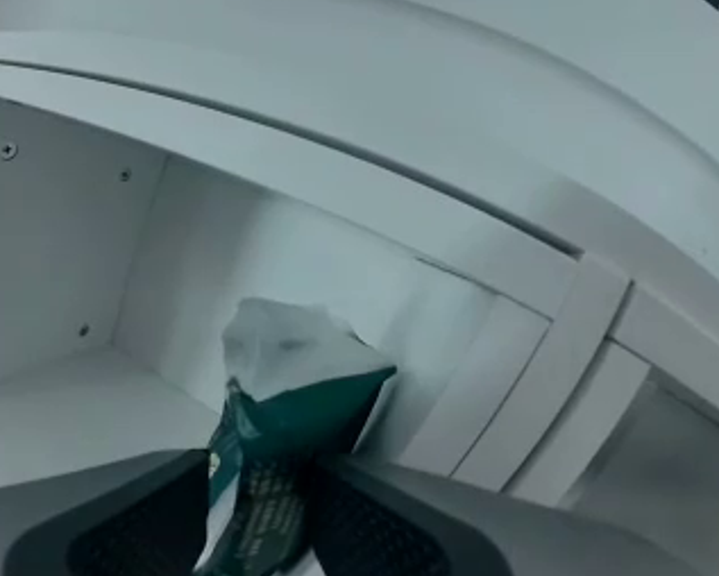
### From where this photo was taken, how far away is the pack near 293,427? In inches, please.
3.5 inches.

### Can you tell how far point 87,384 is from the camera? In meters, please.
0.267 meters.

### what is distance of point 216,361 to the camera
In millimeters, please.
336 millimeters.

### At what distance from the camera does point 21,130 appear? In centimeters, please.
14.6 centimeters.

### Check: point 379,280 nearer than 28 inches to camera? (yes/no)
Yes.

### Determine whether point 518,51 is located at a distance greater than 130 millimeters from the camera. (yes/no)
Yes.

